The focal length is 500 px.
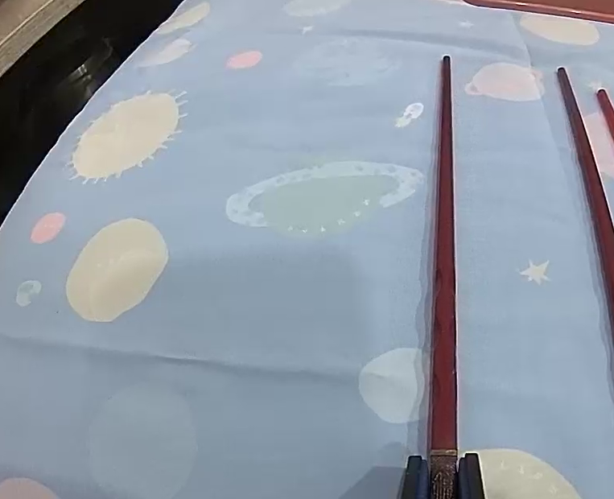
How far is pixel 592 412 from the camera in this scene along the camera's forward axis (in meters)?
0.117

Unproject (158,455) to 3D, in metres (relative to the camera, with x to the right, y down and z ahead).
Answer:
(-0.047, 0.058, 0.136)

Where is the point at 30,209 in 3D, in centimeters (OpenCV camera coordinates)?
(-14.4, -2.6, 22.8)

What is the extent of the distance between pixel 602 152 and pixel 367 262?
115 mm

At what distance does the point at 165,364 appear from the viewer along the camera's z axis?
0.507ft

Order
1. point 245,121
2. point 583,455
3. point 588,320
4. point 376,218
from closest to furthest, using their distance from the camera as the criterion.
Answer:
point 583,455
point 588,320
point 376,218
point 245,121

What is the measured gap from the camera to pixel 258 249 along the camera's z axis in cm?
17.6

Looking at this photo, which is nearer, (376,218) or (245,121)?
(376,218)

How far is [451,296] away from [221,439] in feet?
0.270

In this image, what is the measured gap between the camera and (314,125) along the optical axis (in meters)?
0.217

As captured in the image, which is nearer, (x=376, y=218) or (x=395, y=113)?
(x=376, y=218)

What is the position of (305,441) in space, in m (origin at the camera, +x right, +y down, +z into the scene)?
(-0.002, 0.052, 0.130)

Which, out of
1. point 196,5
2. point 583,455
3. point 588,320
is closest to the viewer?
point 583,455

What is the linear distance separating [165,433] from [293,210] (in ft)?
0.298

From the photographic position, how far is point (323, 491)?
4.73 inches

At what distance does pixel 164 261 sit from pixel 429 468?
12.0cm

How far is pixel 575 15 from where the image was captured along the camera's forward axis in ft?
0.886

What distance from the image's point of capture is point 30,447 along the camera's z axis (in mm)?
146

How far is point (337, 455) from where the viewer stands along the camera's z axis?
12.6cm

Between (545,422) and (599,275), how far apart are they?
0.189ft

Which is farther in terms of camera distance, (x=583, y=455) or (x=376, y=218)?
(x=376, y=218)

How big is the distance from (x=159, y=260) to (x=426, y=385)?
10.9 centimetres

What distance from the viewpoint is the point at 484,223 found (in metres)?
0.166
